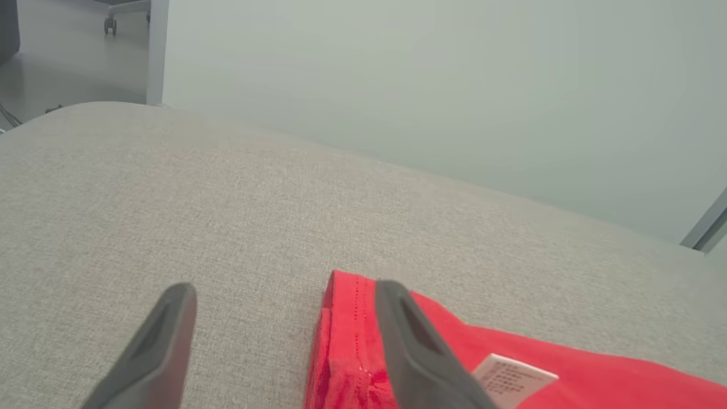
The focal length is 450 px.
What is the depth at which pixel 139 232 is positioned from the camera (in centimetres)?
26.2

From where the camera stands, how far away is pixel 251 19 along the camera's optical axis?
0.66m

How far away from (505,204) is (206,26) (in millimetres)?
503

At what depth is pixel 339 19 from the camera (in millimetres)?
664

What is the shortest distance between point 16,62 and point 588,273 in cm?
192.2

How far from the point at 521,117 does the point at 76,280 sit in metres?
0.68

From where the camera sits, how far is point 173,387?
0.08 meters

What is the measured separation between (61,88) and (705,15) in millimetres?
1686

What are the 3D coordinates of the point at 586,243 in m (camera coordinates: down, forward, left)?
(0.035, 0.429, -0.192)

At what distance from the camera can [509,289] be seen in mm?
320

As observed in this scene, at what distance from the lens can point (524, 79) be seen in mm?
714

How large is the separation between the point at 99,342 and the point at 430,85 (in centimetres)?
61.7

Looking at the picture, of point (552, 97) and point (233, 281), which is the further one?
point (552, 97)

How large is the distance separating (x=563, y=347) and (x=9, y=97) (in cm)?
164.6

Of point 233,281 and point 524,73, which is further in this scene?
point 524,73

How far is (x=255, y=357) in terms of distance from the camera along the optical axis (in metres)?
0.21

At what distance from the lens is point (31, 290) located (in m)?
0.20

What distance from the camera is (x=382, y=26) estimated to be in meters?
0.67

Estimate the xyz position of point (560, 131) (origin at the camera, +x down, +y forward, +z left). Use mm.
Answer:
(-110, 752, -296)

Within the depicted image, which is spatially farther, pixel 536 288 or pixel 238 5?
pixel 238 5

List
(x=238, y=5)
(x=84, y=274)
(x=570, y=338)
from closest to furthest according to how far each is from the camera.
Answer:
(x=84, y=274), (x=570, y=338), (x=238, y=5)

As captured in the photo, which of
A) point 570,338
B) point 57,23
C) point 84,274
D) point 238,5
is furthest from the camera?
point 57,23

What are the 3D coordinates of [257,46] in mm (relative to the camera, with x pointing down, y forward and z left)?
(-240, 683, 162)
